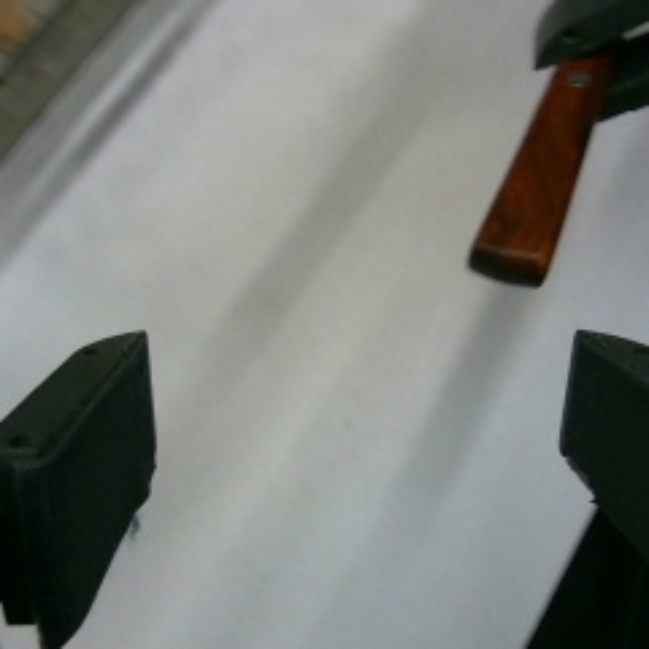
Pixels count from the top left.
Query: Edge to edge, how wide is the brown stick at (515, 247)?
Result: 0.013 m
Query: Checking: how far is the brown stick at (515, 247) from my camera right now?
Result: 0.119 m
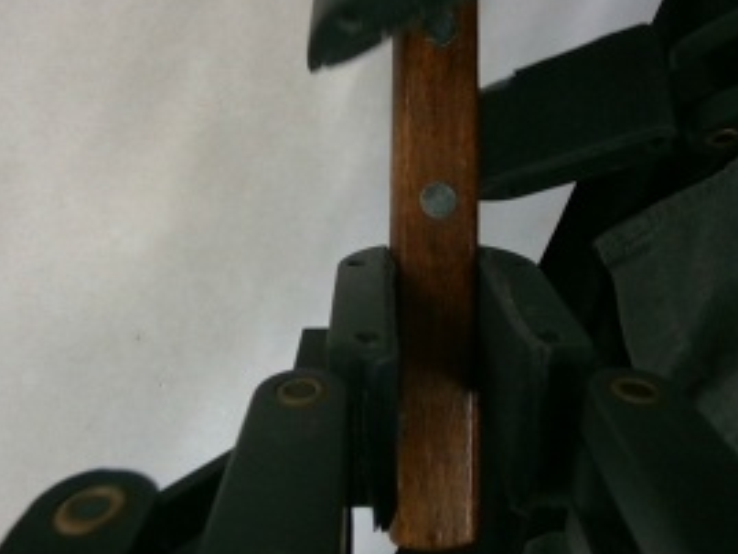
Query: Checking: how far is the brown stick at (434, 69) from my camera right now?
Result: 0.086 m
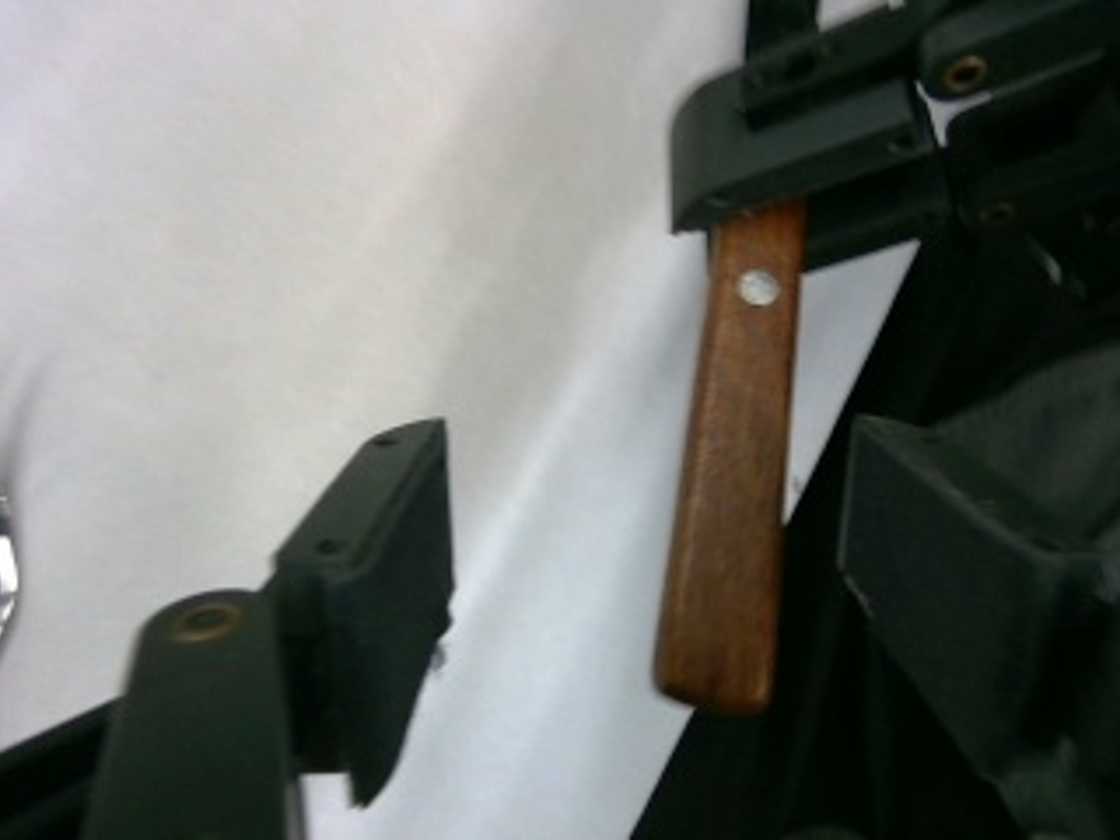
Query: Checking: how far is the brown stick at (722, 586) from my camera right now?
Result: 0.103 m
